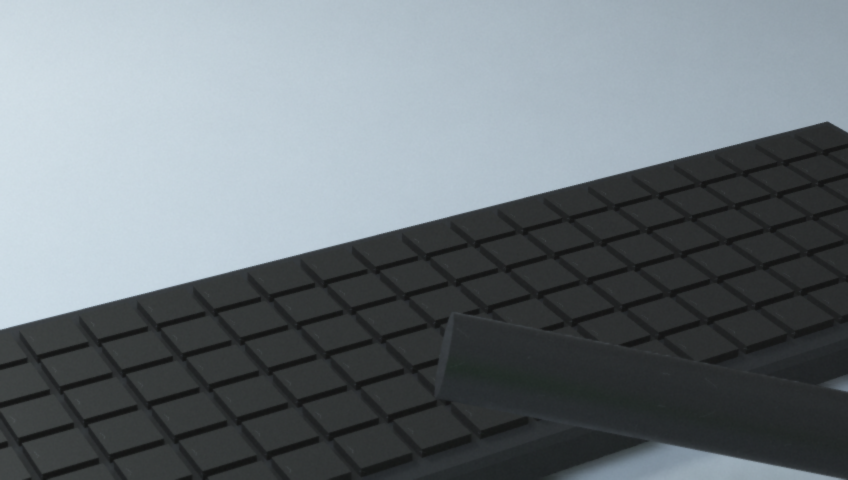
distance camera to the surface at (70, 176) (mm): 672
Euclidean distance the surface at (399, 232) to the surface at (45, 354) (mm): 134
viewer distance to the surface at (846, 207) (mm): 632
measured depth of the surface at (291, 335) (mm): 545
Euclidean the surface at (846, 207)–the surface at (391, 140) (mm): 179
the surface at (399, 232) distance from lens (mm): 611
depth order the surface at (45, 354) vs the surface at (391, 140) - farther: surface at (391, 140)
